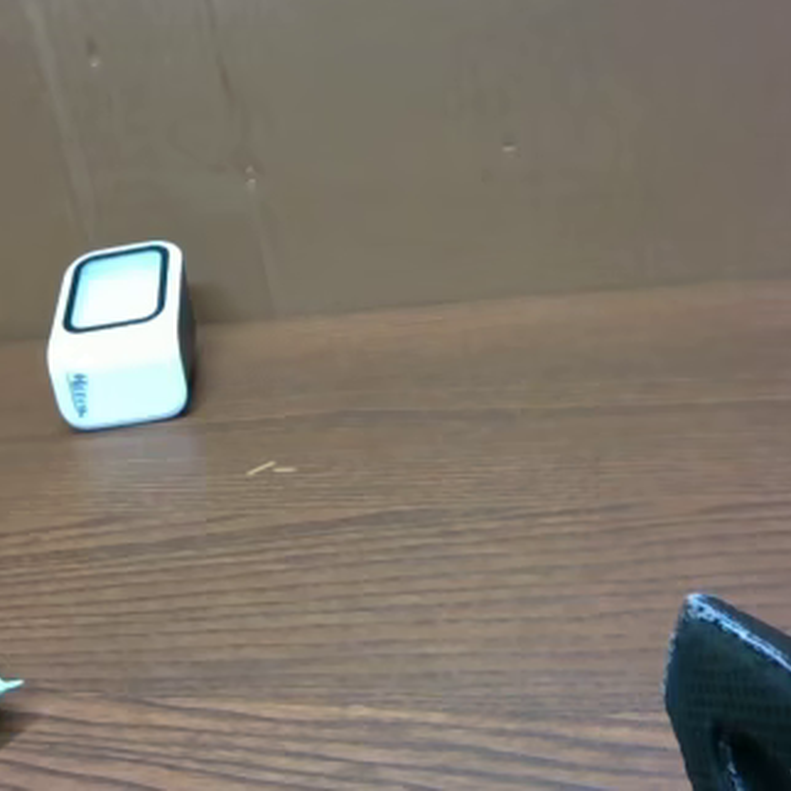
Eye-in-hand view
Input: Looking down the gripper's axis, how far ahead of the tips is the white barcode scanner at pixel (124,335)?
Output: around 40.6 cm
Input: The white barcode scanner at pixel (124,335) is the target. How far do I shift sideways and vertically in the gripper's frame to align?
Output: 10.4 cm to the left, then 14.0 cm down
